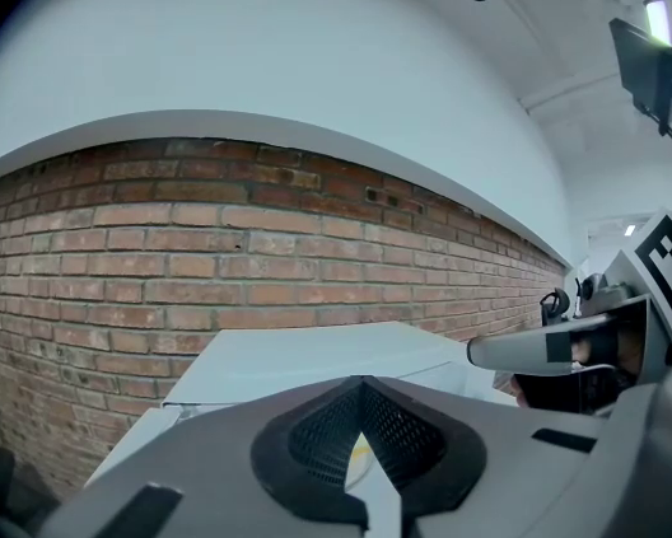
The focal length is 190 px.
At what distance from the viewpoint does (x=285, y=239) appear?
0.467 metres

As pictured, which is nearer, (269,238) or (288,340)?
(288,340)

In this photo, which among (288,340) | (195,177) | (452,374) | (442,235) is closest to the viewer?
(452,374)

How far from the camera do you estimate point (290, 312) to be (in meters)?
0.462

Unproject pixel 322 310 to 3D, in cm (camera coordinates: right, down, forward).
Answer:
(-3.5, 10.8, 48.9)

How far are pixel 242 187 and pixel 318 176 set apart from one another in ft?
0.647

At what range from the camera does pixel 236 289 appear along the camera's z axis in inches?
16.69

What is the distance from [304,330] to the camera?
0.438 metres

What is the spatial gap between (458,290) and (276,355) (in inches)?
27.98

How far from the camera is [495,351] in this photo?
104 mm

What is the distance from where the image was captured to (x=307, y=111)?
0.347 m

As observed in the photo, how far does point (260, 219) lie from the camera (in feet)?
1.471

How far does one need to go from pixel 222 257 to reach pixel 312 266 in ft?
0.703

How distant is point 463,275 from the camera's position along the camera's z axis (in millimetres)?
689

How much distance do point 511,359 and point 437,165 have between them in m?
0.542

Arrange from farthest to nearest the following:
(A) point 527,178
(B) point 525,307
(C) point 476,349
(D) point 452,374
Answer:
(B) point 525,307, (A) point 527,178, (D) point 452,374, (C) point 476,349

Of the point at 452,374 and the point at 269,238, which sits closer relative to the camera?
the point at 452,374

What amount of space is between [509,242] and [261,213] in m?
1.267

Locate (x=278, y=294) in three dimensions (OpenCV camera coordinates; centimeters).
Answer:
(-13.9, 6.0, 45.5)

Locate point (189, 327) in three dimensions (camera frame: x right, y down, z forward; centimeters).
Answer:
(-34.0, 12.8, 38.2)

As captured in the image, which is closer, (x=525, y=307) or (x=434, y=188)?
(x=434, y=188)

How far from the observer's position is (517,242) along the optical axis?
3.027 feet

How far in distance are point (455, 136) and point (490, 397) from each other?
749 millimetres
